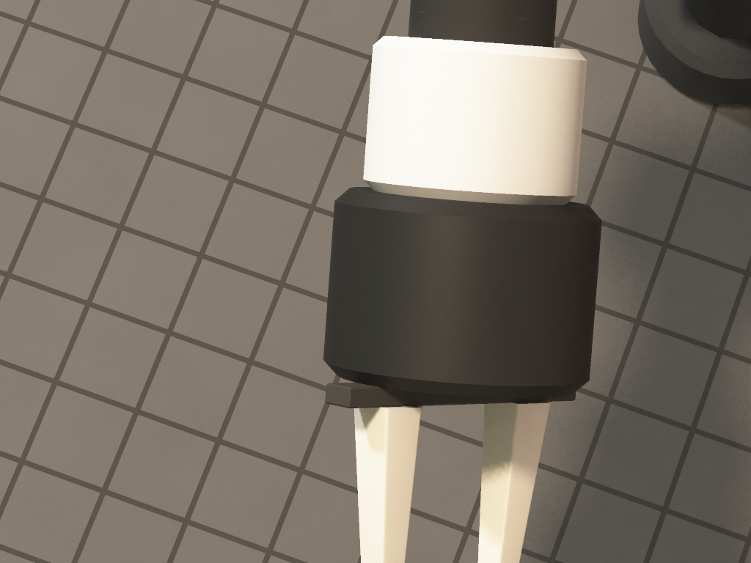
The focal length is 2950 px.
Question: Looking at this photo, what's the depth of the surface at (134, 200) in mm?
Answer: About 1186 mm

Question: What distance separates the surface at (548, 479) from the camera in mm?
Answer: About 1150 mm

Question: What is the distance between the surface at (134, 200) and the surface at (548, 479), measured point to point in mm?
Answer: About 201 mm

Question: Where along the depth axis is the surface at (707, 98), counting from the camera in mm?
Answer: About 1193 mm

